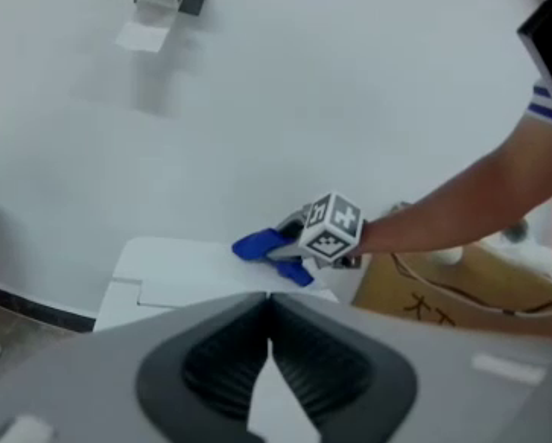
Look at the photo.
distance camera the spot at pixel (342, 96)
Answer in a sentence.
The spot at pixel (342, 96) sits about 22.7 inches away.

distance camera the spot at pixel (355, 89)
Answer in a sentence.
The spot at pixel (355, 89) sits about 22.7 inches away.

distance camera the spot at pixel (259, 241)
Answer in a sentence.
The spot at pixel (259, 241) sits about 18.3 inches away.

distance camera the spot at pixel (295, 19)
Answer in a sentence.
The spot at pixel (295, 19) sits about 17.8 inches away.

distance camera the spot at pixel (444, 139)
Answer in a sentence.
The spot at pixel (444, 139) sits about 29.7 inches away.

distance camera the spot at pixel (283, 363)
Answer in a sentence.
The spot at pixel (283, 363) sits about 4.3 inches away.

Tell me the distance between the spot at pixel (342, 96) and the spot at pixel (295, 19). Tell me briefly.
Roughly 9.9 inches in a straight line.

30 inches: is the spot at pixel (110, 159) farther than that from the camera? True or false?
False

